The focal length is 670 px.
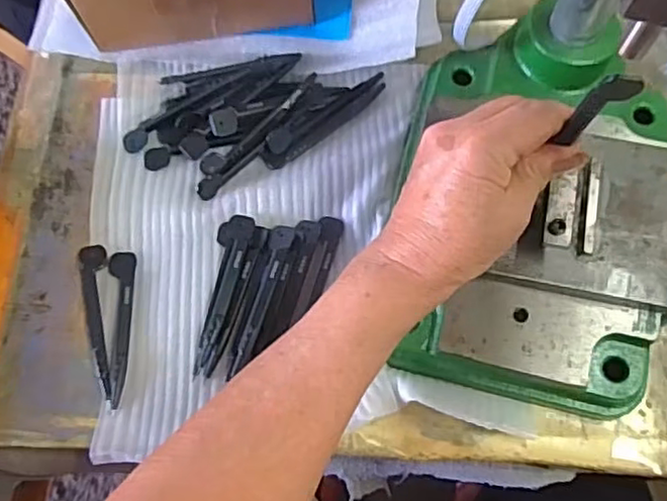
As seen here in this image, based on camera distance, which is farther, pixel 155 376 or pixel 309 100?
pixel 309 100

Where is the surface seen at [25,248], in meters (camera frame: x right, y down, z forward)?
(-0.197, -0.001, 0.428)

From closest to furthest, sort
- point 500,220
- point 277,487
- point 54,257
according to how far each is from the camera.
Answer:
point 277,487 < point 500,220 < point 54,257

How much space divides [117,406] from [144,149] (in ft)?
0.562

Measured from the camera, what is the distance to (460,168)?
30.2cm

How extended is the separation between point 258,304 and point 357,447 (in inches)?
4.02

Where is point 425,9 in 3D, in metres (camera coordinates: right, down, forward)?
(0.063, -0.165, 0.459)

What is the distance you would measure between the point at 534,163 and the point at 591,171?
0.078 metres

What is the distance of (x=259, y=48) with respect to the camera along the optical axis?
46.4 cm

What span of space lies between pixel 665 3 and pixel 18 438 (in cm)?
39.0

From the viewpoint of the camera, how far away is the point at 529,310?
377 millimetres

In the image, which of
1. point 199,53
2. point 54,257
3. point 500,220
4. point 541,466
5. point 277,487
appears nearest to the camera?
point 277,487

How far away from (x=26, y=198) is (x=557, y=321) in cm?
34.3

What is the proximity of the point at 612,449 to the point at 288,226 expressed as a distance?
23.4 centimetres

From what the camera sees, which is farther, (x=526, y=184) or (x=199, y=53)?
(x=199, y=53)

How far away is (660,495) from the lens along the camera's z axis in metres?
0.894

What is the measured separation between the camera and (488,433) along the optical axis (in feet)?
1.258

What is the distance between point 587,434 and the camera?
388 mm

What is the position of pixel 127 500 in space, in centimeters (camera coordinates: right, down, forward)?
(-8.3, 10.0, 26.9)

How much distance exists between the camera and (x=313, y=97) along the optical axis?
1.481 feet

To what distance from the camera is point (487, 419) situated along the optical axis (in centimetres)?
37.7

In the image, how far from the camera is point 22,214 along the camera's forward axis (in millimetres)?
439

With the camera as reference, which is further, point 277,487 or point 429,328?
point 429,328
